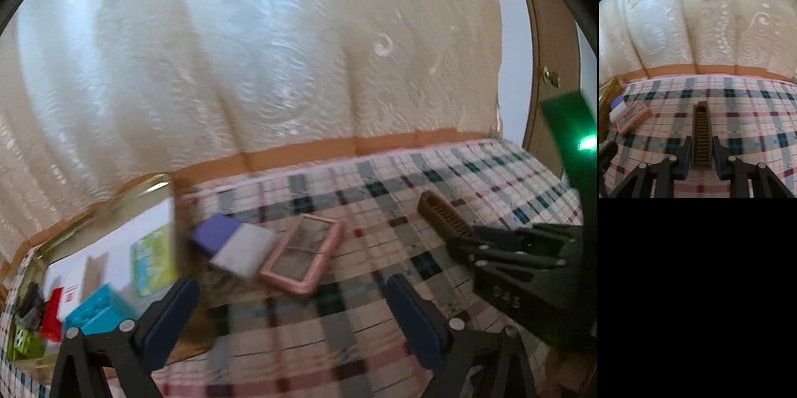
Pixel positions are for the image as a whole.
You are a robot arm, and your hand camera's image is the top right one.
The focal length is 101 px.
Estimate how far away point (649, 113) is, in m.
0.162
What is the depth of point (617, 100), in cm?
18.0
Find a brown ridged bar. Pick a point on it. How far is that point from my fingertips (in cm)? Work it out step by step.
Where the fingertips would meet: at (702, 140), depth ≈ 12.9 cm
Brown ridged bar: at (701, 130), depth ≈ 12.5 cm
Ahead = object depth - fingertip depth = 12.5 - 12.9 = -0.4 cm
Right of the fingertips ≈ -0.1 cm
Down from the fingertips ≈ -1.4 cm
Total distance = √(ahead² + right² + down²) = √((-0.4)² + (-0.1)² + (-1.4)²) = 1.5 cm
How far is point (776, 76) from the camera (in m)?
0.218
